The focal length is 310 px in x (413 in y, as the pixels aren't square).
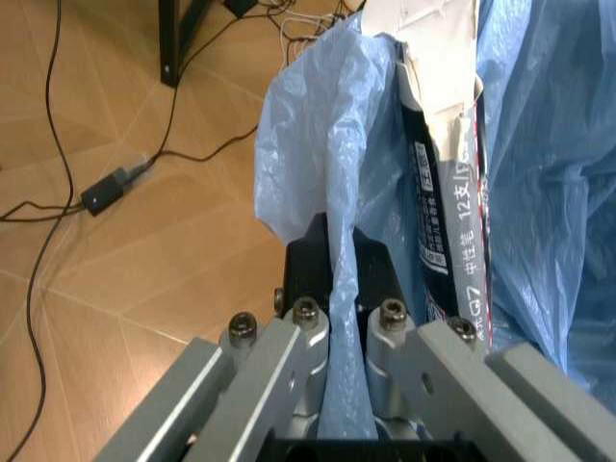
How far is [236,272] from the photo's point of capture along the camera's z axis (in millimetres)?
936

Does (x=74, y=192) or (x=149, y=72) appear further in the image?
(x=149, y=72)

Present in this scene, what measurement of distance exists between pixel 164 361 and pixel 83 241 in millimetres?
334

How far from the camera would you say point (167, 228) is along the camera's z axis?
0.919 meters

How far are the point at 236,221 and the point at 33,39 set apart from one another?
0.809 m

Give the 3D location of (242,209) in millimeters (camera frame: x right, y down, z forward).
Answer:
(-213, -56, 1027)

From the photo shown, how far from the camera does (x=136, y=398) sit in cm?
72.1

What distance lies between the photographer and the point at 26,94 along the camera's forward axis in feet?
3.060

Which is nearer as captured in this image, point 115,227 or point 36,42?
point 115,227

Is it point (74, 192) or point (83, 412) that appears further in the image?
point (74, 192)

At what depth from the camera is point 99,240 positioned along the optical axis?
0.842m

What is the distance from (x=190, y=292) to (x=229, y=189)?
0.298 m

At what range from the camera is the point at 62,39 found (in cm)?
105.0

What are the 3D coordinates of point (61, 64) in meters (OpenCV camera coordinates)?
(-0.810, -0.414, 1.013)

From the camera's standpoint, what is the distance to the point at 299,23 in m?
1.542

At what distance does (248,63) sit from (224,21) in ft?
0.668

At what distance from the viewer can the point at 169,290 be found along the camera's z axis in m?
0.853
